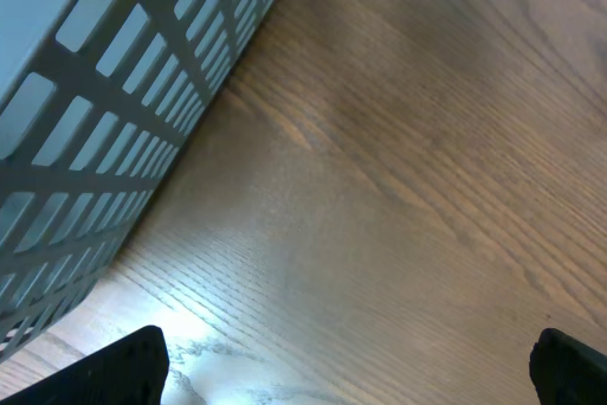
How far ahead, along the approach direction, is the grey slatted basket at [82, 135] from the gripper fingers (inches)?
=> 2.7 in
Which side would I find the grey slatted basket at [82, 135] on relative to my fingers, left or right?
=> left
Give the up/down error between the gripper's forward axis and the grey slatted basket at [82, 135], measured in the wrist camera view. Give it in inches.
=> up: 1.4 in
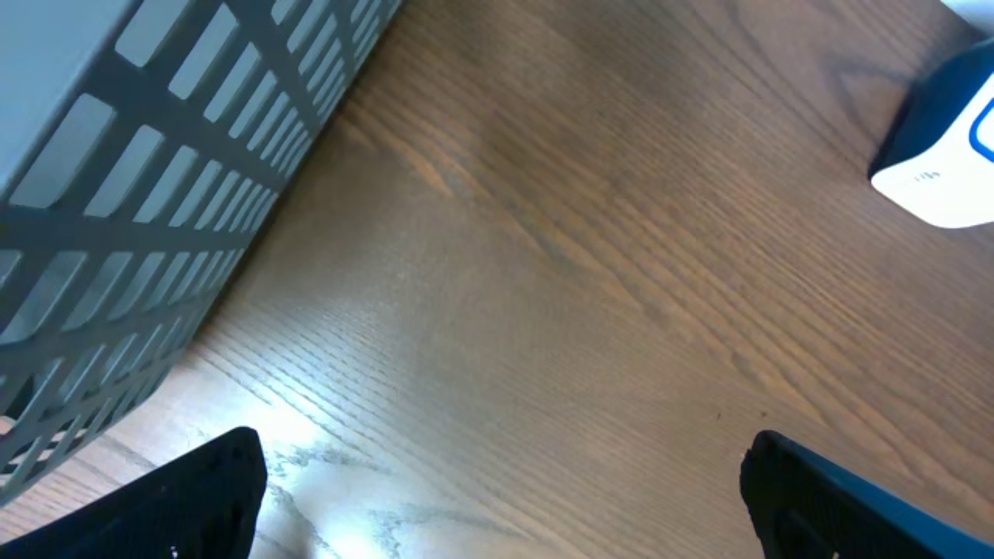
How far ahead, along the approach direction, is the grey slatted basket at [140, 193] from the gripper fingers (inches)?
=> 2.7 in
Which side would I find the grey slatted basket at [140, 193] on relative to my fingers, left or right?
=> left
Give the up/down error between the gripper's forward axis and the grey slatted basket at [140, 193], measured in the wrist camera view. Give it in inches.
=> up: 1.2 in
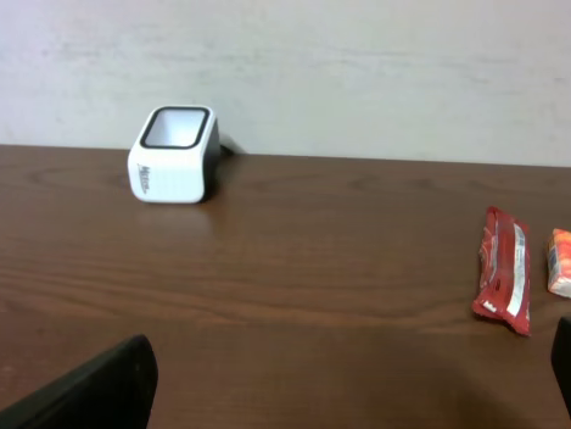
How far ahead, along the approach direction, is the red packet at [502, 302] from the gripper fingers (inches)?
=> 7.6 in
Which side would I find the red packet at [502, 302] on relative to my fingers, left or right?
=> right
